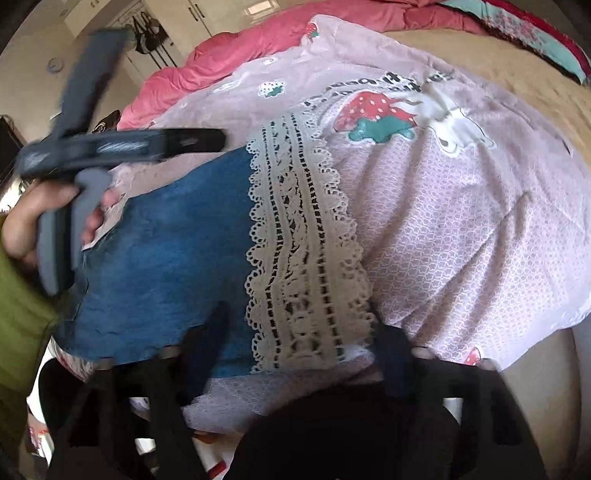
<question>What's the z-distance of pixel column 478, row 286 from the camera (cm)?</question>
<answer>It's about 9.7 cm away.</answer>
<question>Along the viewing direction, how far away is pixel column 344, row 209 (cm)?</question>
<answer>The camera is 13.5 cm from pixel column 344, row 209.</answer>
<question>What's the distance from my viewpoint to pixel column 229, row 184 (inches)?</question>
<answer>7.8 in from the camera.</answer>
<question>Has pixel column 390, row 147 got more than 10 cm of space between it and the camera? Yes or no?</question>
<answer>yes</answer>
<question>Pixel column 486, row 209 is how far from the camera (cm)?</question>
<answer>That's 11.0 cm.</answer>
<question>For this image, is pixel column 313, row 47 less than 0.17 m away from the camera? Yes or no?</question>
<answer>no</answer>
